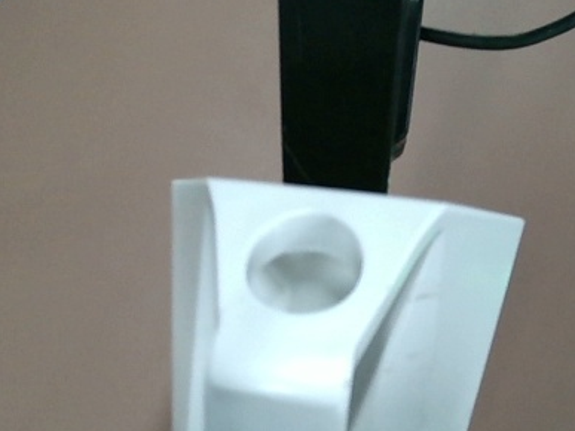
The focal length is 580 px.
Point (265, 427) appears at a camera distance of 10.0 centimeters.
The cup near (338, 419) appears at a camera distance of 9.8 centimeters.
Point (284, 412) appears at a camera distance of 9.8 centimeters.
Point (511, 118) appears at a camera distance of 69.7 centimeters.
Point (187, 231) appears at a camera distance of 13.9 centimeters.
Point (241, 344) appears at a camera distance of 10.3 centimeters.
